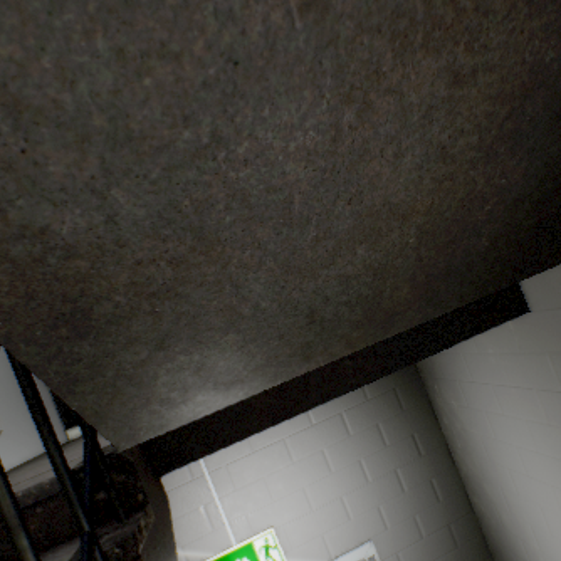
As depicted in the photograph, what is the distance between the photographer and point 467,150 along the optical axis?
1088 mm

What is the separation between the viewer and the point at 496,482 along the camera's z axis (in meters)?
2.93

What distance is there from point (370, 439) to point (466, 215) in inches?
98.9

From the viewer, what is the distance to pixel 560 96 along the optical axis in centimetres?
106

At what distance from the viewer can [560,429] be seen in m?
2.08

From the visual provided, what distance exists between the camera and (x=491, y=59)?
922 millimetres

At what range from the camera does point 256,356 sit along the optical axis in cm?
141

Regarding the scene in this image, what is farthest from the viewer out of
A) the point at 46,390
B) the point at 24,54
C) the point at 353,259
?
the point at 46,390

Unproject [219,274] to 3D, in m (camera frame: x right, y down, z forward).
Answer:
(-0.11, -0.01, 1.10)

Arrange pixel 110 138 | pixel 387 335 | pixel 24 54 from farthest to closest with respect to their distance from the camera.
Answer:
1. pixel 387 335
2. pixel 110 138
3. pixel 24 54

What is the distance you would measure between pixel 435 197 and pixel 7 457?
8.23 ft

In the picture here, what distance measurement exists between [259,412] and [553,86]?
4.39 feet

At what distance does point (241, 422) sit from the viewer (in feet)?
6.08

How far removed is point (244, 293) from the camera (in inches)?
46.5

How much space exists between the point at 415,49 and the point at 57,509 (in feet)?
4.91

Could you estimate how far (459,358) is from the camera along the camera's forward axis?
2.83 metres

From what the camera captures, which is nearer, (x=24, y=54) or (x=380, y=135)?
(x=24, y=54)

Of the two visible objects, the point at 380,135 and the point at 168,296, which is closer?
the point at 380,135

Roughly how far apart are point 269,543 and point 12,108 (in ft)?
10.4

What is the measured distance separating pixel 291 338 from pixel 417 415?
2.42 metres

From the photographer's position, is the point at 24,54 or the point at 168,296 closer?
the point at 24,54

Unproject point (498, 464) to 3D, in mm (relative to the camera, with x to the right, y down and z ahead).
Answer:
(1228, 1035, 2818)

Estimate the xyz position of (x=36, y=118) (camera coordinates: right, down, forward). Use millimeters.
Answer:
(-297, -200, 740)
